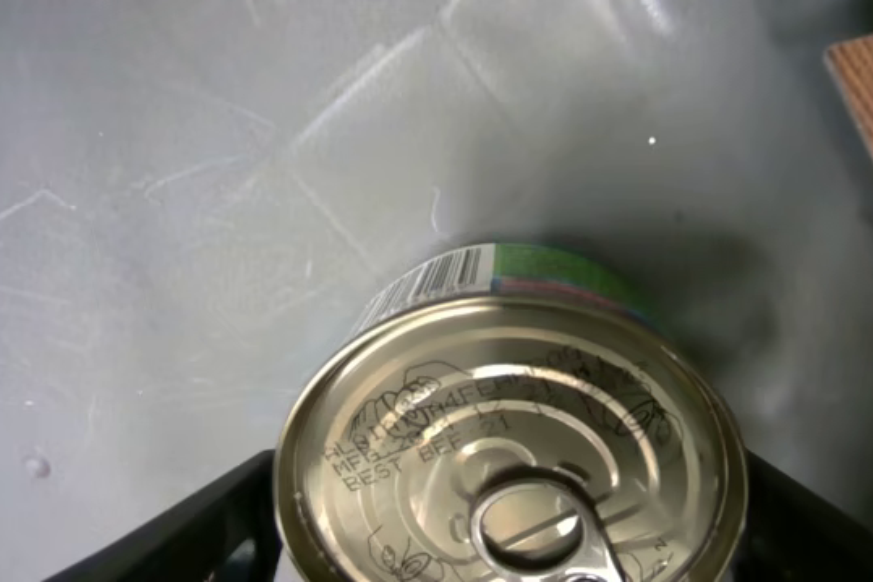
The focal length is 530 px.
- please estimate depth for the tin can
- In camera coordinates, the tin can has a depth of 70 mm.
